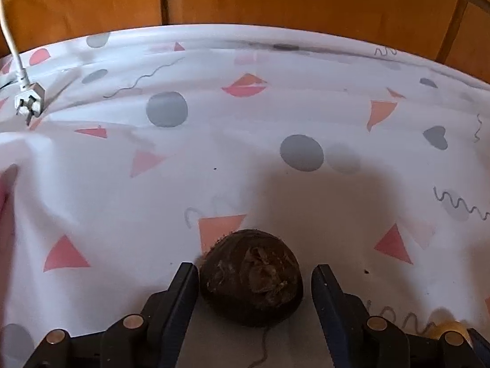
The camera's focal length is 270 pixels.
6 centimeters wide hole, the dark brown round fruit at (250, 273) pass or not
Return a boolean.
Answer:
True
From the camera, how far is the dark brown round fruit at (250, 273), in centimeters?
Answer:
10.3 centimeters
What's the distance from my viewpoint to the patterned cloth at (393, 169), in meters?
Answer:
0.181 meters
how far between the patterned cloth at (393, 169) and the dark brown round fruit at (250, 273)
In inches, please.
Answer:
5.5 inches
